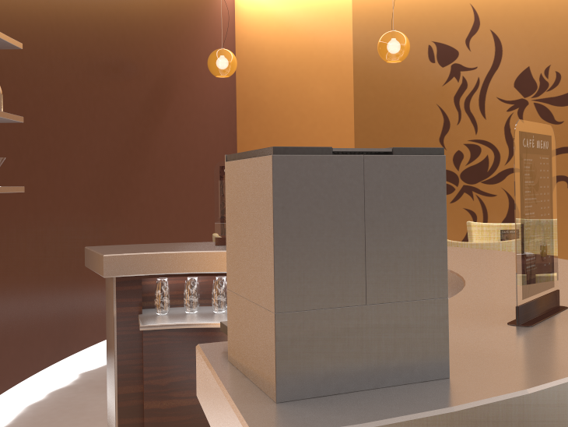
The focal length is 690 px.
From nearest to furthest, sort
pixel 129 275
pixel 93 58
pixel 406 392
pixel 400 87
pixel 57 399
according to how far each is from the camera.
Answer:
pixel 406 392, pixel 129 275, pixel 57 399, pixel 93 58, pixel 400 87

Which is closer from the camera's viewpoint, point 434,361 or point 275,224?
point 275,224

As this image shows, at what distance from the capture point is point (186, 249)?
3235 millimetres

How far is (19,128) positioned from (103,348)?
2258 millimetres

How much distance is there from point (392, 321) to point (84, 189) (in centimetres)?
505

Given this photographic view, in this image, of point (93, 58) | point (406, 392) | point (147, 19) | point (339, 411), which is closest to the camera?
point (339, 411)

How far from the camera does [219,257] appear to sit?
3.14 metres

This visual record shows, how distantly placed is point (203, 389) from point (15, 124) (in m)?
3.98

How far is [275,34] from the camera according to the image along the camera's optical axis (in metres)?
8.12

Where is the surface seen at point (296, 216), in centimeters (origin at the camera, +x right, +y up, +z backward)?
(2, 0, -93)

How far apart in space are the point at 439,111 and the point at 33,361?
4657 mm

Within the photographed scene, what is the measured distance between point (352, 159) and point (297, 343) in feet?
0.85

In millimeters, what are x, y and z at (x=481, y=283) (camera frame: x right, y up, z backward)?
(563, -199, -1952)

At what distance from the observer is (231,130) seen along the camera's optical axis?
27.2 ft

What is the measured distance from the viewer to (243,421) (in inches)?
34.2

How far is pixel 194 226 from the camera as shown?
24.8ft

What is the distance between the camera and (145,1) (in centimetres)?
665

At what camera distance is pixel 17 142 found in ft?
15.5

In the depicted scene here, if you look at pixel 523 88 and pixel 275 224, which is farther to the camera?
pixel 523 88

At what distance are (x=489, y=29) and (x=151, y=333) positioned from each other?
18.0 feet

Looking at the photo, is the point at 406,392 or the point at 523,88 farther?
the point at 523,88

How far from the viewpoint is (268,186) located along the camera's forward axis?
3.06 feet

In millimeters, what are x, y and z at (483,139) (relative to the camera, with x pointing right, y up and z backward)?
(2102, 773, -7134)
